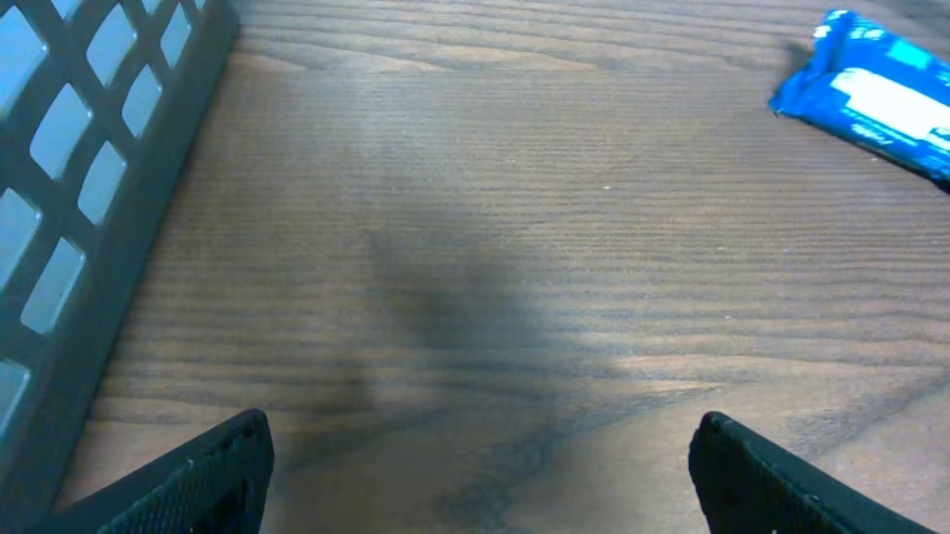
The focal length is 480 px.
Based on this wrist cam shot, is the large grey plastic basket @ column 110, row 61 left of where the TCP is now? Return a boolean.
True
How far is the blue Oreo pack laterally from where the fingertips are?
Right by 19.9 cm
Along the tool's pointing axis, how far past the tip is the large grey plastic basket?
Roughly 8.8 cm
How far does the hand have to reach forward to get level with the blue Oreo pack?
Roughly 18.7 cm
